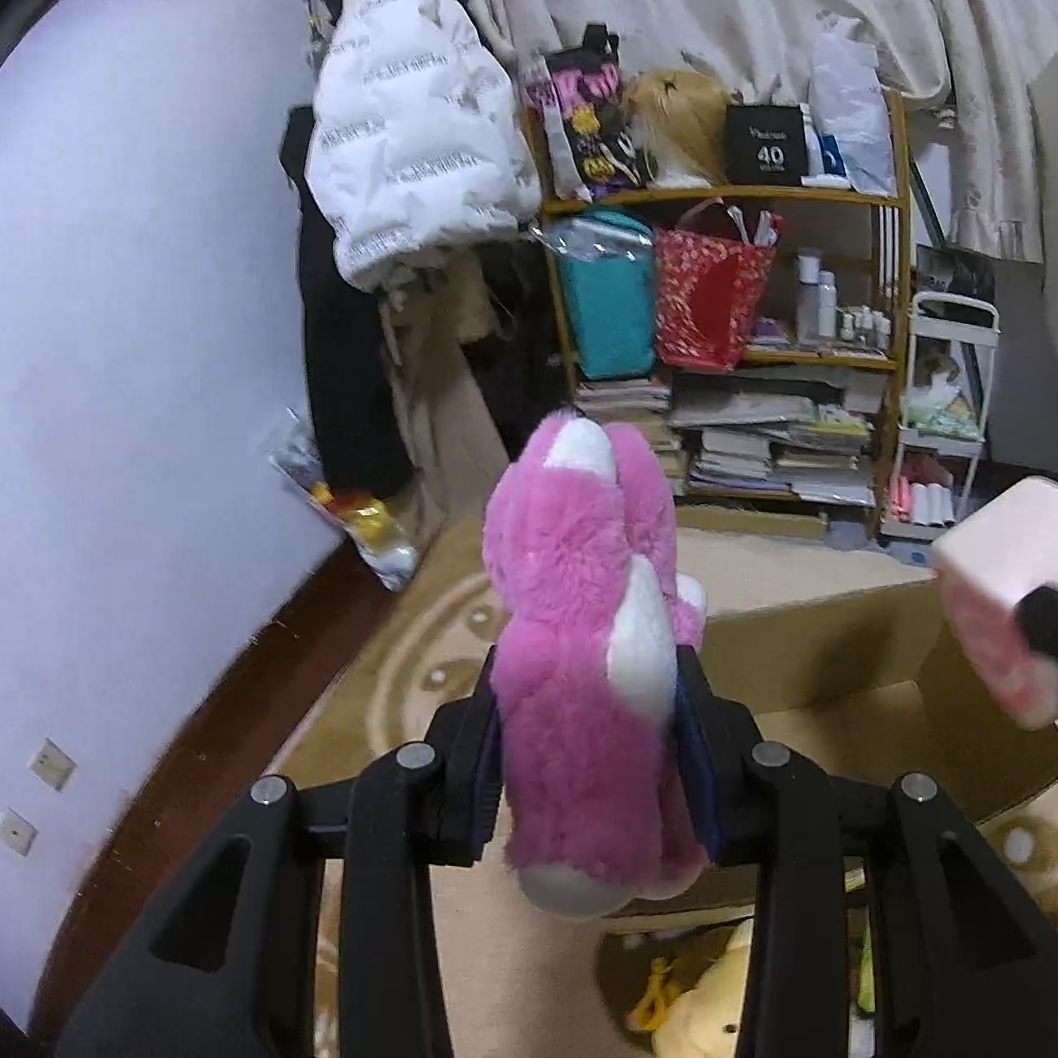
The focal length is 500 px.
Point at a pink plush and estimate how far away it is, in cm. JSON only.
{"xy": [579, 548], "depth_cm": 9.8}
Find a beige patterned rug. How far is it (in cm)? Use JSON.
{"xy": [524, 953], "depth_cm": 21.1}
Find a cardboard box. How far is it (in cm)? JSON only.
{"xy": [867, 684], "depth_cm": 30.5}
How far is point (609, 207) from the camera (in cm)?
80.0
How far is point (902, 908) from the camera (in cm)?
4.4
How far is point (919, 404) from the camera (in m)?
0.83
